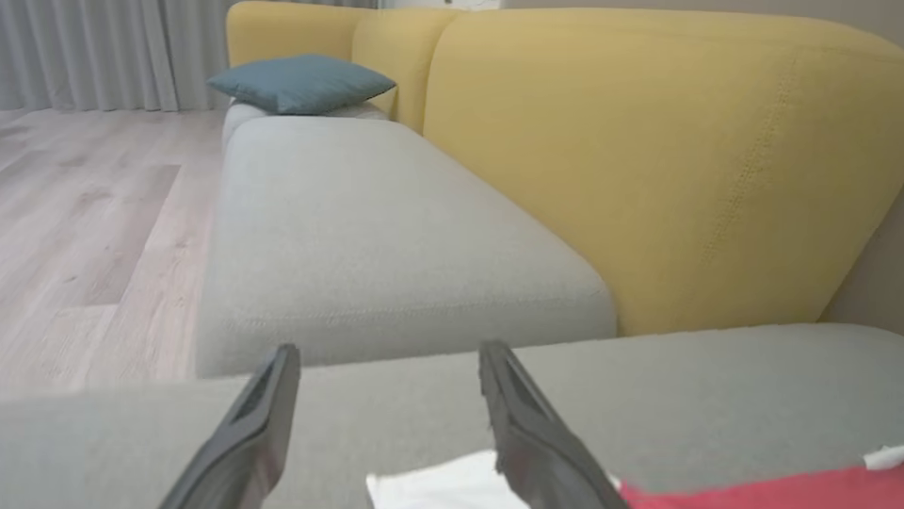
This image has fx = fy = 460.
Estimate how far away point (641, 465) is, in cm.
30.4
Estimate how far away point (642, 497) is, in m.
0.276
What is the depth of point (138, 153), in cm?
221.8
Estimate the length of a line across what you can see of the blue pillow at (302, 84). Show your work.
Real size ≈ 65.4 cm
Endpoints: (209, 84), (395, 84)
Size in the image = 395 - 209 = 186 px
